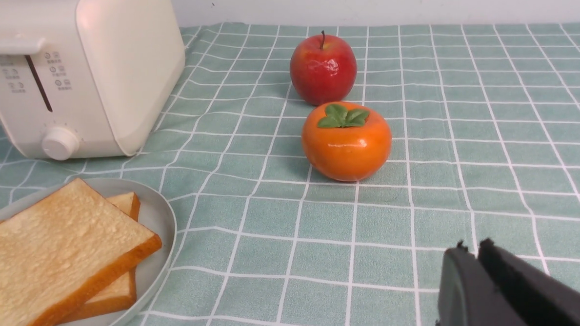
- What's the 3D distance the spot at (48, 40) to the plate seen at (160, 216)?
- Taking depth into account, the spot at (48, 40) and the plate seen at (160, 216) are 0.175 m apart.
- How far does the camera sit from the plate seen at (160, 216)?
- From where the picture was taken, the plate seen at (160, 216) is about 0.400 m away.
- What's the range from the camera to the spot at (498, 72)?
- The depth at the spot at (498, 72) is 0.572 m.
